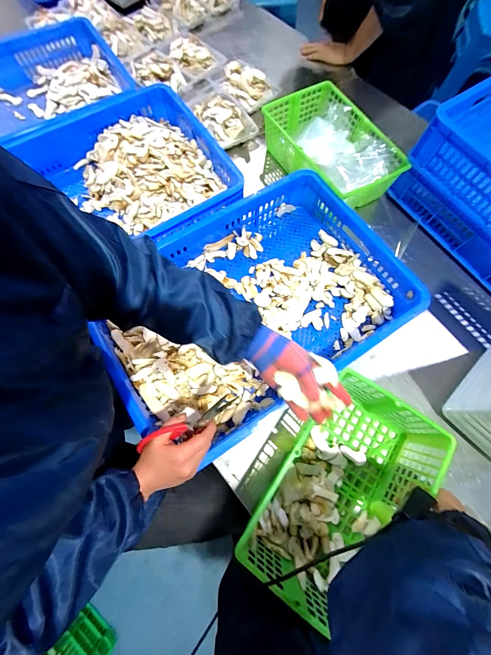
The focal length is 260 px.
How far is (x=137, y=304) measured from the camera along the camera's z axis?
31.7cm

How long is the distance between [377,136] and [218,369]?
681 millimetres

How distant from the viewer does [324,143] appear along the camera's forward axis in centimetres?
65.1

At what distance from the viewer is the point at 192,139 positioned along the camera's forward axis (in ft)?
2.29

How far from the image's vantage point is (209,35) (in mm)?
921

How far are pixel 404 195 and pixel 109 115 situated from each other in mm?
813

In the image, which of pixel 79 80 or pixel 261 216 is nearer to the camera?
pixel 261 216

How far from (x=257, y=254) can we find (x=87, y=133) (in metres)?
0.58

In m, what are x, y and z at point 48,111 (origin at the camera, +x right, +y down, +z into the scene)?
(-0.618, -0.679, 0.808)

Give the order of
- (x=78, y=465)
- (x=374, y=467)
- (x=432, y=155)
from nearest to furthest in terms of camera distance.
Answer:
(x=78, y=465) < (x=374, y=467) < (x=432, y=155)

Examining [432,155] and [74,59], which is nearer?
[432,155]

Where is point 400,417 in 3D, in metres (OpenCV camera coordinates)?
(0.293, 0.171, 0.487)

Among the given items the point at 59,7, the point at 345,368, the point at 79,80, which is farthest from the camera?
the point at 59,7

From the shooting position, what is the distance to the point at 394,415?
49.2cm

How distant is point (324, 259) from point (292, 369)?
0.37m

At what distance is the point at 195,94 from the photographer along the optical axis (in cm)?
80.1

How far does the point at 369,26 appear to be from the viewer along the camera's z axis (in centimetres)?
70.7

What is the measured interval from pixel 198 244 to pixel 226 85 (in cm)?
59.1

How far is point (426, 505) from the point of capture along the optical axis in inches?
14.75

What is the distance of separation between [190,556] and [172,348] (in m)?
1.06

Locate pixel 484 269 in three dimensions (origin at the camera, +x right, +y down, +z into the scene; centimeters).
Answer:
(56.4, -13.8, 60.8)

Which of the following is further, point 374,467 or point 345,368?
point 374,467

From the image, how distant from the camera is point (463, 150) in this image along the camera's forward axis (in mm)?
522
